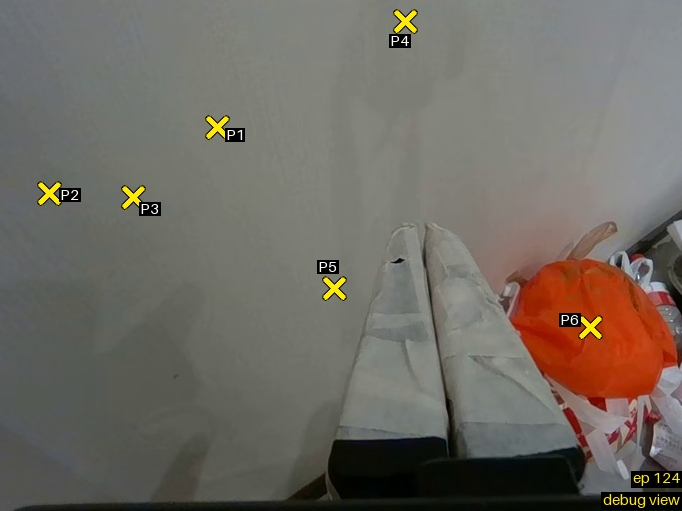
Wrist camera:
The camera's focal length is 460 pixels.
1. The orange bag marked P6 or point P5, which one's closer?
point P5
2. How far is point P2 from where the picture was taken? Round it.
26 centimeters
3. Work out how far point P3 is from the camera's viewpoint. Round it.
29 centimeters
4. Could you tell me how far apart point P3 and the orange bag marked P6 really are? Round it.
49 centimeters
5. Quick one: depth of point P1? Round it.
29 centimeters
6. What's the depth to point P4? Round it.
32 centimeters
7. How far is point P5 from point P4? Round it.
24 centimeters
